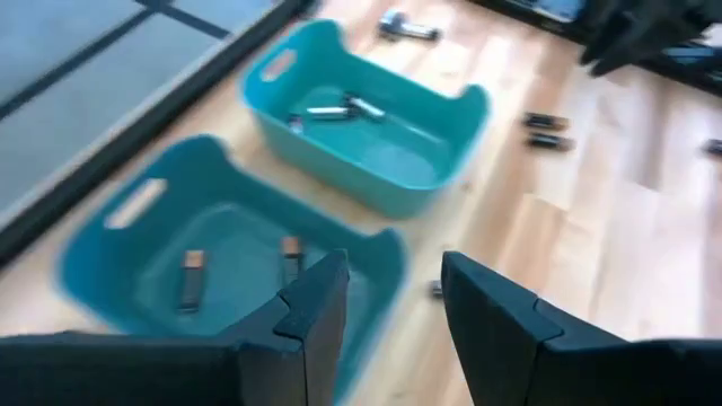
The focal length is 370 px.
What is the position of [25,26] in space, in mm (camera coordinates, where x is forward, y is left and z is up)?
(1645, 1535, 822)

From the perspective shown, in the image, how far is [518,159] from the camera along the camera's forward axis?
0.401 meters

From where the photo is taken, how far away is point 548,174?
0.394 meters

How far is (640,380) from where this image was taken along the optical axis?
0.040 metres

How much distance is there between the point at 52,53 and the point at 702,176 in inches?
86.41

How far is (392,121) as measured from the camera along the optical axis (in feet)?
1.329

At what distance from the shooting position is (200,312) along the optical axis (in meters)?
0.286

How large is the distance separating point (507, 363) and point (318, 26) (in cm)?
37.2

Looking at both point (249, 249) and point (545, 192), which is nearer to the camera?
point (249, 249)

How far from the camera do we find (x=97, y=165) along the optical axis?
13.14 inches

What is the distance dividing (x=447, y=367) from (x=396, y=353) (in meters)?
0.041

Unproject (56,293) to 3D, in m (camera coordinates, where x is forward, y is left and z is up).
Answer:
(0.287, 0.244, -0.068)

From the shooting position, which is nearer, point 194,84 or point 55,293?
point 55,293

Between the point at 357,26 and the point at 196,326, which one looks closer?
the point at 196,326

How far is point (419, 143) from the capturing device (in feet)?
1.292

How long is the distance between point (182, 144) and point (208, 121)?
122 millimetres

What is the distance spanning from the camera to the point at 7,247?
0.944 feet

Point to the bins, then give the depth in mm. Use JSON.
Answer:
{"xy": [231, 254], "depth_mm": 312}
